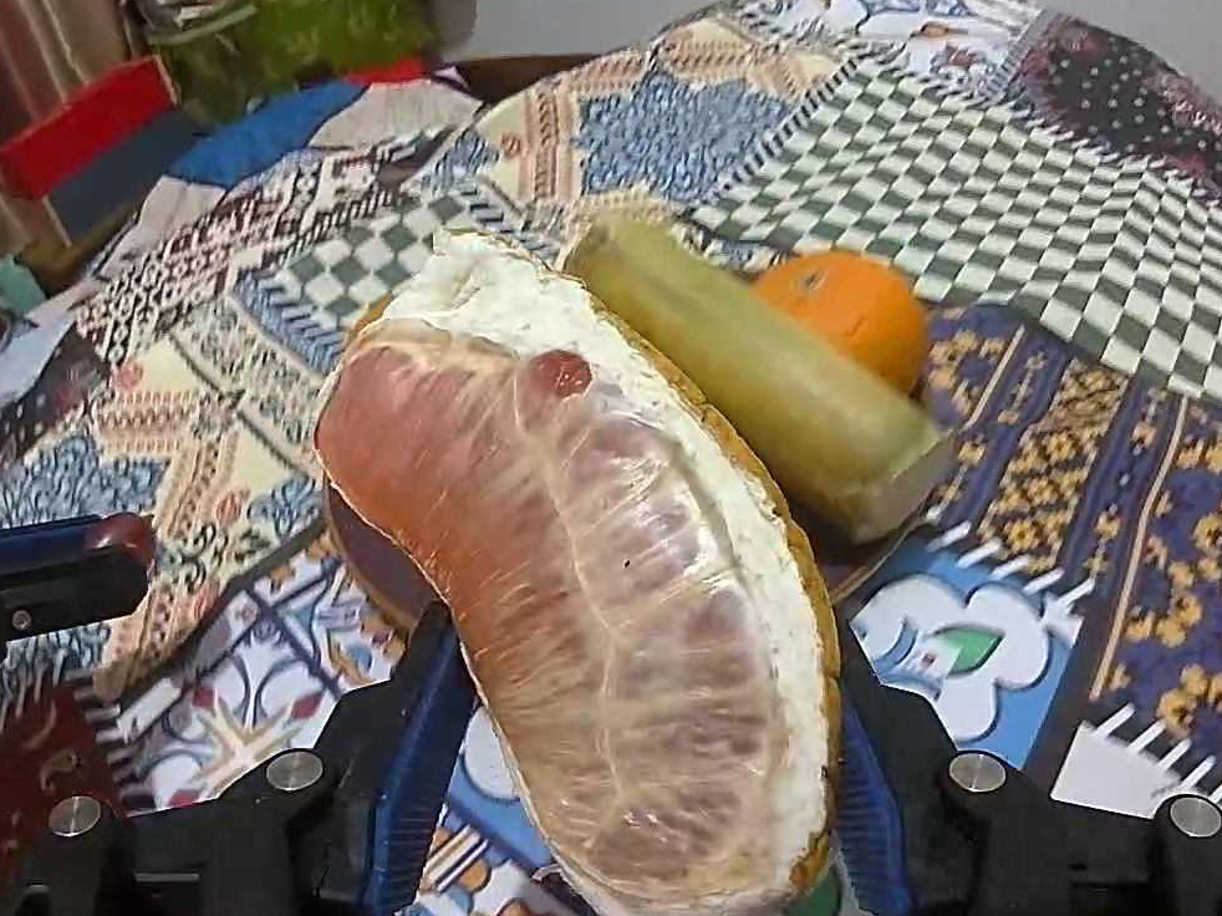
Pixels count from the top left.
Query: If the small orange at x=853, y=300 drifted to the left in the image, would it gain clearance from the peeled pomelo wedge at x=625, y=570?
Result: no
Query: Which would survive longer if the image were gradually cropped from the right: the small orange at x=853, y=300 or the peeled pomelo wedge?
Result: the peeled pomelo wedge
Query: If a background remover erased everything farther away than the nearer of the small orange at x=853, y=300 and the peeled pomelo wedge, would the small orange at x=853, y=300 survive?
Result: no
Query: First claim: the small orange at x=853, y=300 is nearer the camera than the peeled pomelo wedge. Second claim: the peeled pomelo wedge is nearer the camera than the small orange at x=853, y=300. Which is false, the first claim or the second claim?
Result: the first claim
